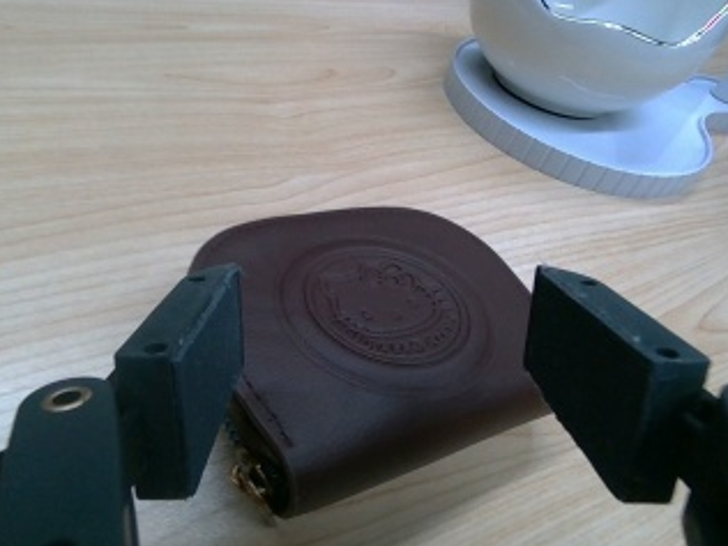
Can you tell how far pixel column 86, row 84 is from the camera? (Unit: centimetres) Reply in plain English.
Its depth is about 23.6 centimeters.
How far is the rounded brown leather pouch at column 369, row 342 from me, looking through this camera? (Unit: centimetres) Reply in plain English.
13.5 centimeters or so.
From the camera's point of view, is pixel column 226, row 24 or pixel column 572, row 282 farther away? Reply in plain English.
Pixel column 226, row 24 is more distant.
Is the separation between pixel column 273, row 429 and the camera under 16 centimeters? Yes or no?
Yes
